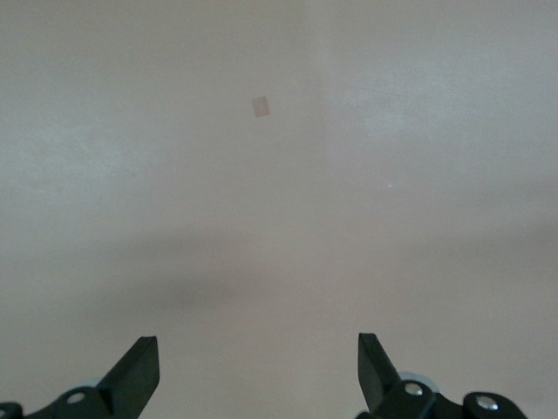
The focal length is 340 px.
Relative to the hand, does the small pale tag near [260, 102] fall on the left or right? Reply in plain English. The lateral correction needed for the small pale tag near [260, 102] is to the left.
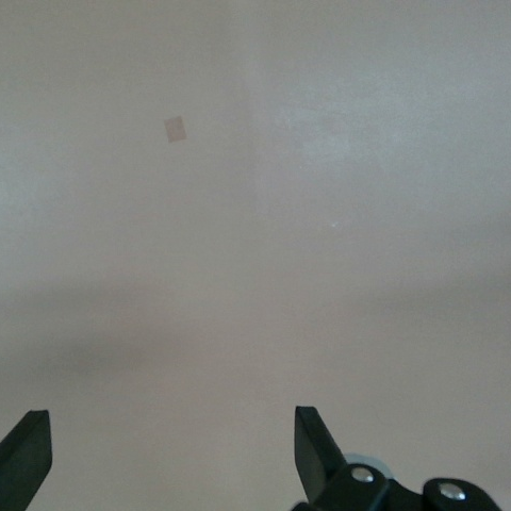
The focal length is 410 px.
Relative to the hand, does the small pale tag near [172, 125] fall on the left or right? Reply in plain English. The lateral correction needed for the small pale tag near [172, 125] is to the left.
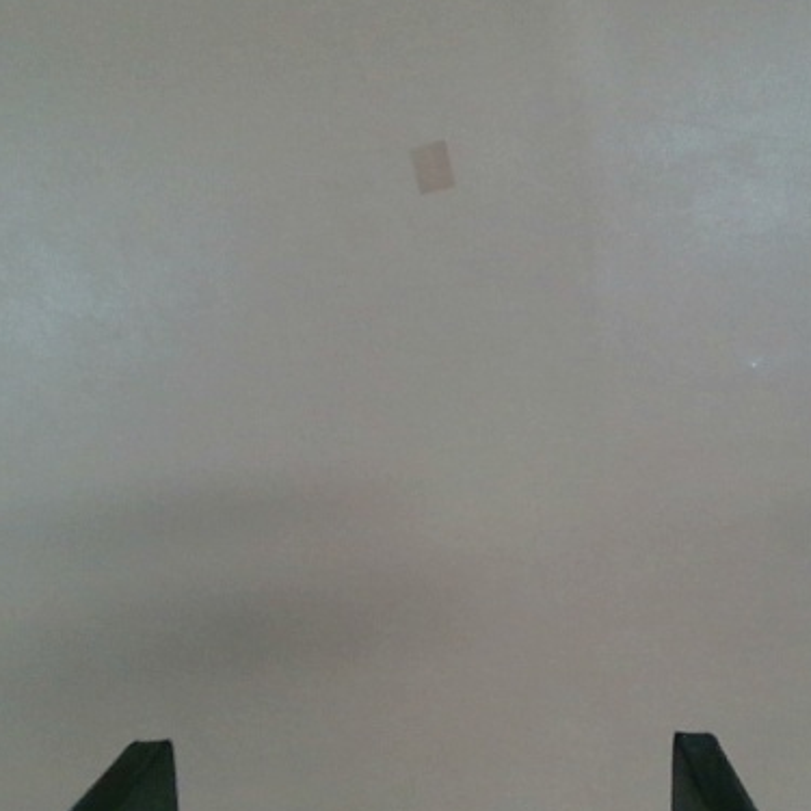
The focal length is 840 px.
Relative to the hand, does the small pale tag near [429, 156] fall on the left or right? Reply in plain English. The lateral correction needed for the small pale tag near [429, 156] is to the left.
